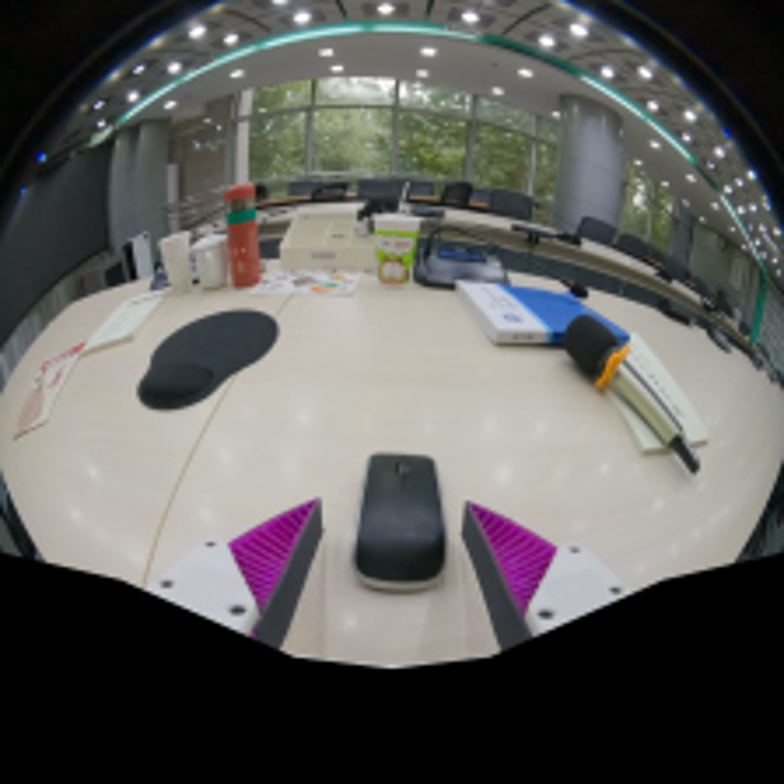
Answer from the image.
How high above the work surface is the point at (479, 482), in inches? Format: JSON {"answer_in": 0.0}
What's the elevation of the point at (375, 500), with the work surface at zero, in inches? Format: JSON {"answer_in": 1.1}
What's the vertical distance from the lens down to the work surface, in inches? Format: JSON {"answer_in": 8.2}
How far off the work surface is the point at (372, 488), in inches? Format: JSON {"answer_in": 1.0}
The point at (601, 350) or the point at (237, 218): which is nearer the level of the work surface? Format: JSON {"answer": "point at (601, 350)"}
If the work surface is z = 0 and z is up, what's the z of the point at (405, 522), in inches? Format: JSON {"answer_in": 1.2}
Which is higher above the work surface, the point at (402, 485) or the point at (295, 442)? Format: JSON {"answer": "point at (402, 485)"}
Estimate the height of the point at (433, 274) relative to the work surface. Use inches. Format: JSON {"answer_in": 0.9}
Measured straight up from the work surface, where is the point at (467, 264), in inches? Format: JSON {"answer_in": 1.6}
